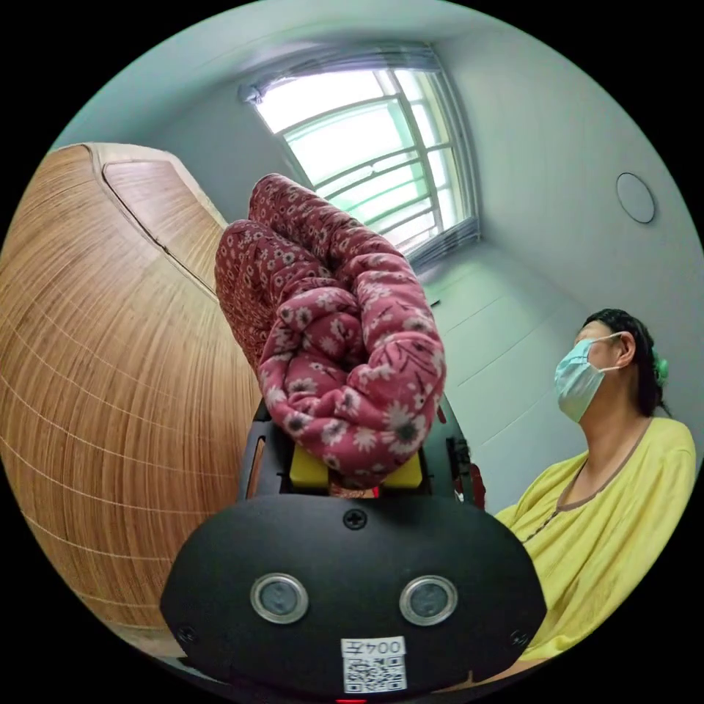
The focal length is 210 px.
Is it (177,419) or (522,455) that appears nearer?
(177,419)

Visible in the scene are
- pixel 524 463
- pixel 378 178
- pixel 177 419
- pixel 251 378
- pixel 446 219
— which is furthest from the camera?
pixel 446 219

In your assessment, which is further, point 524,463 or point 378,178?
point 378,178

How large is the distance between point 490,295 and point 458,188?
1448 millimetres

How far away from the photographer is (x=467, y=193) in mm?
1867

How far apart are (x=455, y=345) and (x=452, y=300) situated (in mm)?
607

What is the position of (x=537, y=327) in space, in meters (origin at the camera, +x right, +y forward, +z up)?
(1.889, 1.627, 0.325)

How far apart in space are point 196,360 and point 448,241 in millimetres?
2981

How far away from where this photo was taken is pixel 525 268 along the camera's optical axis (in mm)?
1955

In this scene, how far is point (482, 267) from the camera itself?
2.23 metres

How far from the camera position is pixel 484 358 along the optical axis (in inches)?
69.29

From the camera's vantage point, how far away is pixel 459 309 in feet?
6.94

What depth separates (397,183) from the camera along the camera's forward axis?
1743 mm

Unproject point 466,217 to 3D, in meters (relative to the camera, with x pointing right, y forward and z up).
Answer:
(1.524, 2.190, 1.926)

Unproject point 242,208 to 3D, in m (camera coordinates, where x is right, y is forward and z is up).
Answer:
(-0.961, 1.343, 1.289)

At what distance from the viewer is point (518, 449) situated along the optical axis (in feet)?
4.19

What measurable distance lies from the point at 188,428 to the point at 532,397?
217.1 cm

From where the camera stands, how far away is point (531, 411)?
135.6 centimetres

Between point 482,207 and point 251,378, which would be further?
point 482,207

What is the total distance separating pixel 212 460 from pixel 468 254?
3.23m

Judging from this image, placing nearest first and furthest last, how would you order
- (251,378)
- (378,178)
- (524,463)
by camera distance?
(251,378) → (524,463) → (378,178)

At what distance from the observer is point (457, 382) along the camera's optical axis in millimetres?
1767

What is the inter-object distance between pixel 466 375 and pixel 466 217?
7.086 ft
